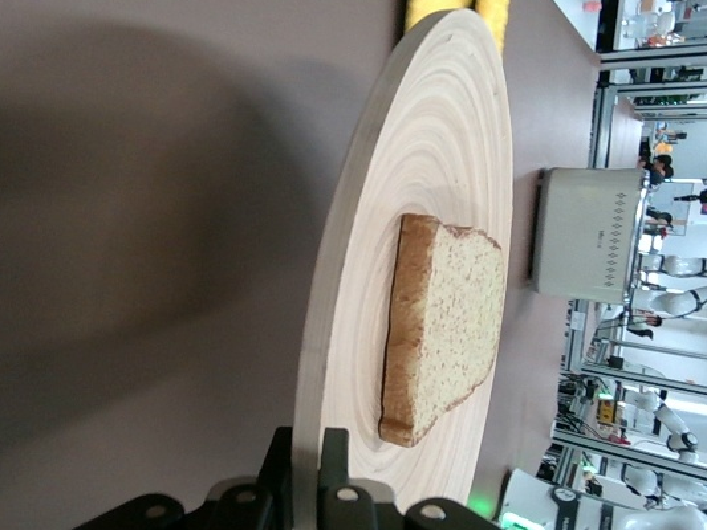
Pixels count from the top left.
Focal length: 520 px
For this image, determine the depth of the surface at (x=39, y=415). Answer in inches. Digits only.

7.8

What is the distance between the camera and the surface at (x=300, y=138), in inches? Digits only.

13.0

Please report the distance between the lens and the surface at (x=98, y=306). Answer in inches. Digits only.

8.6

